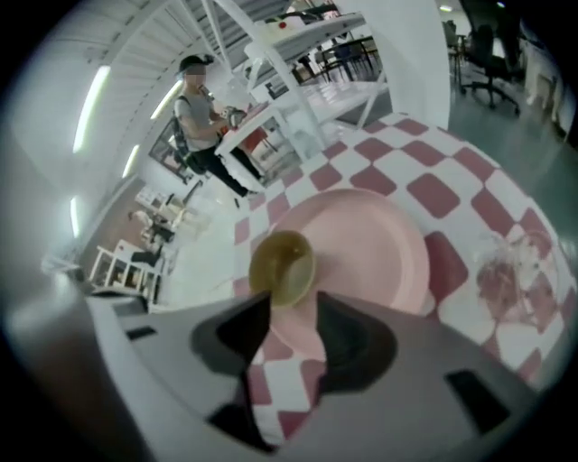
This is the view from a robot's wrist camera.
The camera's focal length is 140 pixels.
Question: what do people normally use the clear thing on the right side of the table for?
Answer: it looks like a glass, which is normally used for drinking.

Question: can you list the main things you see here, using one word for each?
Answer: plate, cup, tablecloth, glass, person, chair, gripper, lights

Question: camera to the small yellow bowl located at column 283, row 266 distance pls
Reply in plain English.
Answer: Around 9.3in.

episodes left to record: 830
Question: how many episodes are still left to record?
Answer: there are 830 episodes left to record.

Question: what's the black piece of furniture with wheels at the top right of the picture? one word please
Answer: chair

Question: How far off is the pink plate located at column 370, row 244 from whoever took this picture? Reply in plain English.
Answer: It's roughly 7.1in from the lens.

